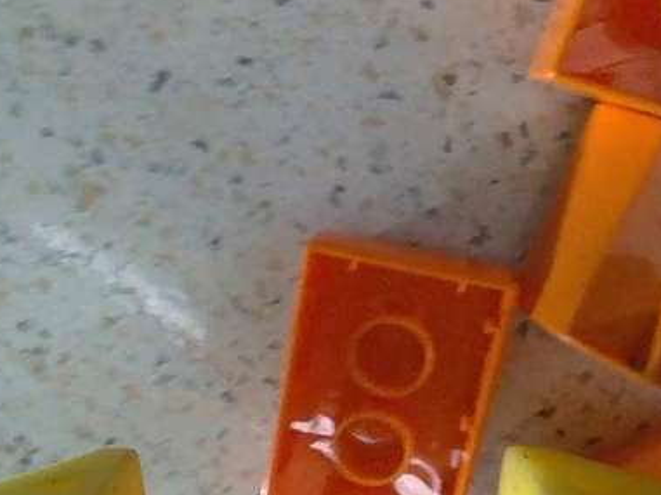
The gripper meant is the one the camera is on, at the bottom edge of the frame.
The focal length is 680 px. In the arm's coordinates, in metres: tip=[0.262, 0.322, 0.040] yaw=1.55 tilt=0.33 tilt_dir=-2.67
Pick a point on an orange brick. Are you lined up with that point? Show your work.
Orange brick: pixel (386, 440)
Where the gripper would land: (335, 428)
Gap right in the picture: about 0.008 m
Gap up in the picture: about -0.002 m
Picture right, in the arm's axes = (cos(yaw), sin(yaw)) = (cos(1.55), sin(1.55)) = (0.021, 1.000)
Picture up, in the arm's axes = (-sin(yaw), cos(yaw)) = (-1.000, 0.021)
Move = gap right * picture right + gap up * picture up = 0.008 * (0.021, 1.000) + (-0.002) * (-1.000, 0.021) = (0.002, 0.008) m
New position = tip + move = (0.262, 0.322) + (0.002, 0.008) = (0.264, 0.330) m
Distance to move = sqrt(0.002^2 + 0.008^2) = 0.008 m
Lined up (within 0.02 m)? 0.008 < 0.02, so yes
